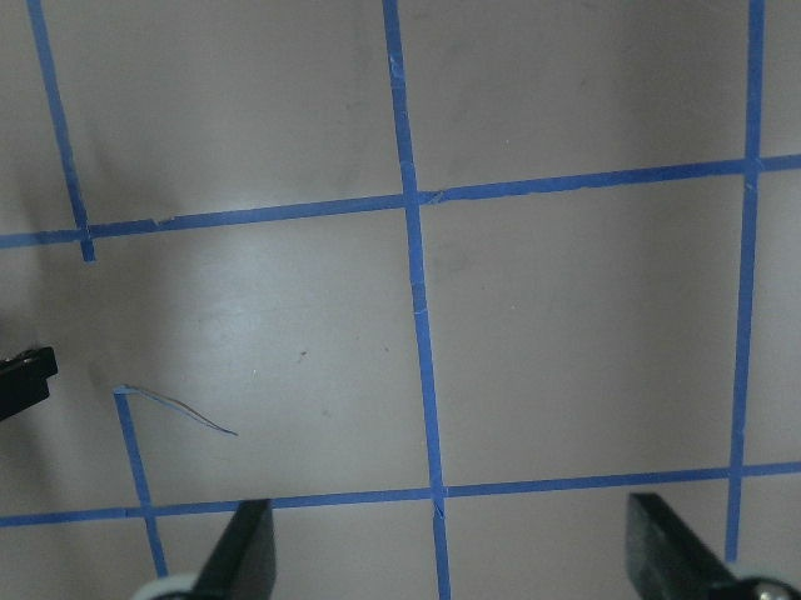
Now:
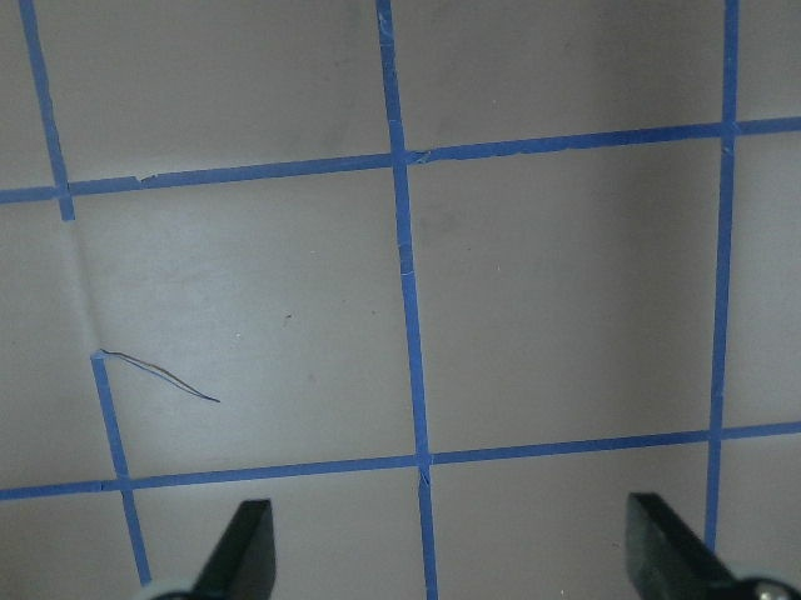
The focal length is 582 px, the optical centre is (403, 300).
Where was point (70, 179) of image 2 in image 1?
[90, 222]
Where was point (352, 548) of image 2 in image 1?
[368, 576]
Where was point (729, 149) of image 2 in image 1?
[752, 186]
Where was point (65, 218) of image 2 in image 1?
[87, 259]
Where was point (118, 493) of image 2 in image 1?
[141, 519]
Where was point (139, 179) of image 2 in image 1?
[156, 222]
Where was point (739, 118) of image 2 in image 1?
[762, 154]
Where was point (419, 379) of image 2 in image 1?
[434, 415]
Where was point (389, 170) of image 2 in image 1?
[402, 211]
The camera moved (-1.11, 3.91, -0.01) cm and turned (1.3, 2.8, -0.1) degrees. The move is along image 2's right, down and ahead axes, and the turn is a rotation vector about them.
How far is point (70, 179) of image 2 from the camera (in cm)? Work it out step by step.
Same point in image 1: (90, 222)
Lens distortion: small
With the camera's turn undone = (90, 222) rotated by (-1.3, -2.8, 0.1) degrees = (53, 233)
Disparity in y = 233 - 179 = 54 px
Pixels from centre = 233 - 300 = -67 px
Depth = (focal length · move down - pixels from centre · move ahead) / disparity = (582 · 3.91 - (-67) · (-0.01)) / 54 = (2275.62 - 0.67) / 54 = 2274.95 / 54 = 42.1 cm
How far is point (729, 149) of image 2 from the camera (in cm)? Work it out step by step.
Same point in image 1: (752, 186)
Lens distortion: small
With the camera's turn undone = (752, 186) rotated by (-1.3, -2.8, 0.1) degrees = (713, 203)
Disparity in y = 203 - 149 = 54 px
Pixels from centre = 203 - 300 = -97 px
Depth = (focal length · move down - pixels from centre · move ahead) / disparity = (582 · 3.91 - (-97) · (-0.01)) / 54 = (2275.62 - 0.97) / 54 = 2274.65 / 54 = 42.1 cm
